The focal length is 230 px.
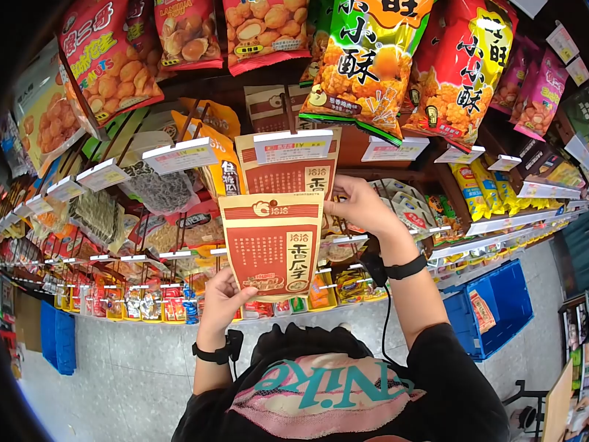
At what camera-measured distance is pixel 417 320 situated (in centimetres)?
32.0

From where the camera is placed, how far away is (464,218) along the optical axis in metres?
0.476

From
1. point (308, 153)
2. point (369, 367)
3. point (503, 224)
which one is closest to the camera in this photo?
point (308, 153)

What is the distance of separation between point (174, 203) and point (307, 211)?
0.302m

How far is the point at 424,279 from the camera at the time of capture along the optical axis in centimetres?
32.3

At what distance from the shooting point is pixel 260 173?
290 mm

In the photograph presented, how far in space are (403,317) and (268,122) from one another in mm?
419

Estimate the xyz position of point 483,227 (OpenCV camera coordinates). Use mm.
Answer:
(518, 12, 465)

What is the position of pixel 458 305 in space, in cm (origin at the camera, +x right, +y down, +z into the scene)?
(77.1, 40.5, 80.9)

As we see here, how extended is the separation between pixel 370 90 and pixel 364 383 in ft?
1.120

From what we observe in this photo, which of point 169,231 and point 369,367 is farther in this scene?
point 169,231

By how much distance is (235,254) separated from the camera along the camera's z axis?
0.304 metres

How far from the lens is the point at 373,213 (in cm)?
32.6

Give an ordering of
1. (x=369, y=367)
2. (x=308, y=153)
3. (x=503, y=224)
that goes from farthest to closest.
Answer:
(x=503, y=224)
(x=369, y=367)
(x=308, y=153)

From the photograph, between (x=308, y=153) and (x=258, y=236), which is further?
(x=258, y=236)

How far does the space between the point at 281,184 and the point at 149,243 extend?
0.527 metres

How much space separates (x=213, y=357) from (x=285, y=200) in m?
0.325

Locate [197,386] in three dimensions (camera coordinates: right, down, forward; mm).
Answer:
(-207, 318, 326)

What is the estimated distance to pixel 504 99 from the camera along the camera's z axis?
211mm

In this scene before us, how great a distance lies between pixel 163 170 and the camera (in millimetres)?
229

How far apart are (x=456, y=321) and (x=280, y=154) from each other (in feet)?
3.639

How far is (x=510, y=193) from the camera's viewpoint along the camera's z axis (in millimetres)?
386
